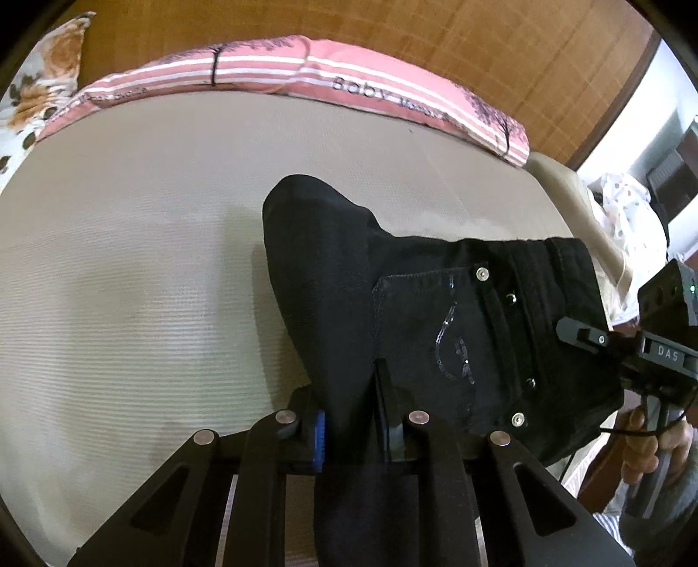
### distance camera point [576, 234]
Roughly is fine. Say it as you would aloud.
Five hundred seventy-six millimetres

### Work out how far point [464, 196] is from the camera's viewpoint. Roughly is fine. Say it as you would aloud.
Three hundred thirty-five millimetres

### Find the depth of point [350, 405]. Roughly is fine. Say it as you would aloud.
One hundred three millimetres

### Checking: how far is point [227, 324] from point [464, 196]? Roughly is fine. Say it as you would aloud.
Three hundred thirty-five millimetres

